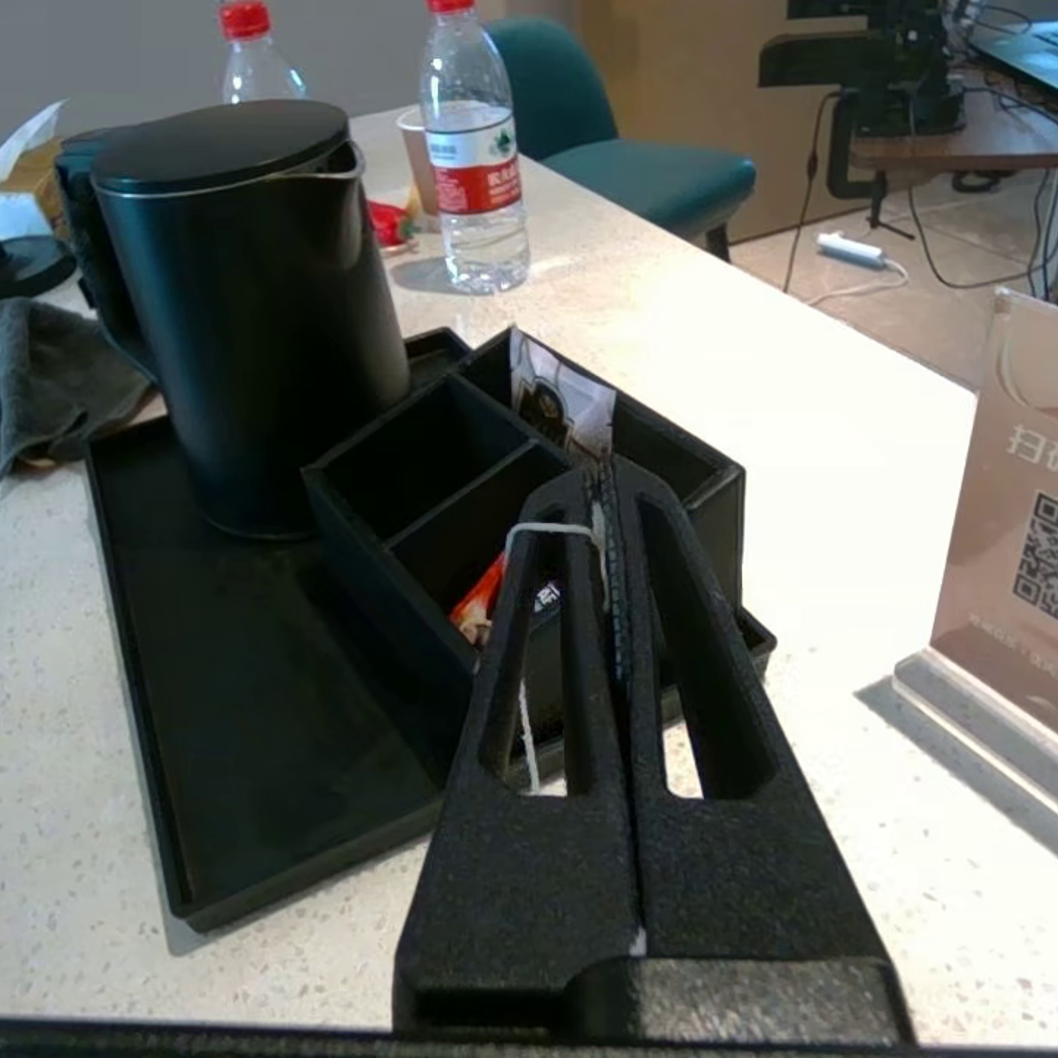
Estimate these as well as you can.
Question: Where in 3D space is the black kettle, relative to the camera? Use the camera axes x right, y down, z forward and give the answer in millimeters.
Answer: (-128, -113, 422)

